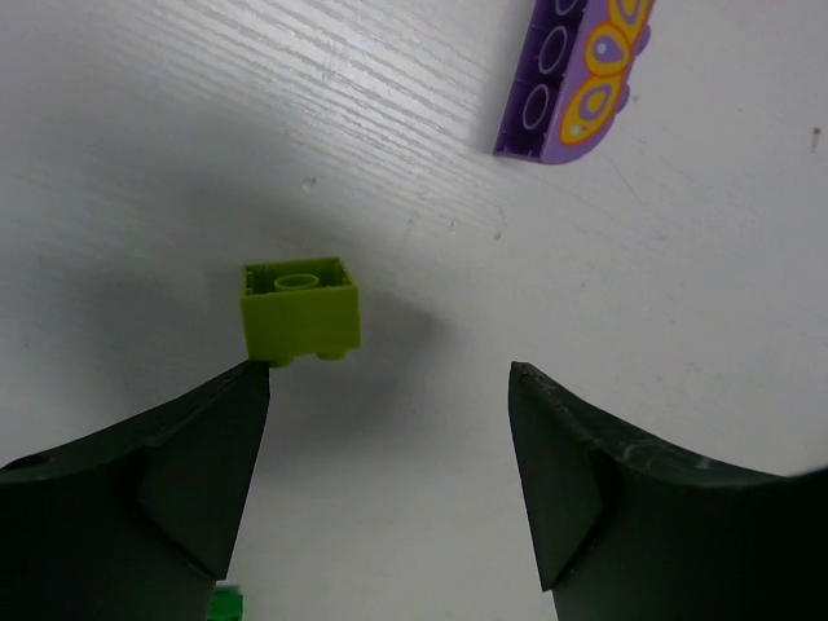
Operator: Taking the top-left corner as the origin, which would have the maximum y pixel coordinate, the green lego at pixel <300, 304> or the purple lego at pixel <571, 89>?
Robot: the green lego
Operator: A mislabeled point sits on the green lego at pixel <300, 304> although it was supposed to mark the purple lego at pixel <571, 89>. Is the mistake an offset to the left or right?
Robot: left
Operator: Suppose the purple lego at pixel <571, 89> and the green lego at pixel <300, 304> trade spots. Would the purple lego at pixel <571, 89> then be the one farther left in the image?
Robot: yes
Operator: Discarding the one that sits higher in the picture, which of the purple lego at pixel <571, 89> or the green lego at pixel <300, 304> is kept?
Robot: the green lego
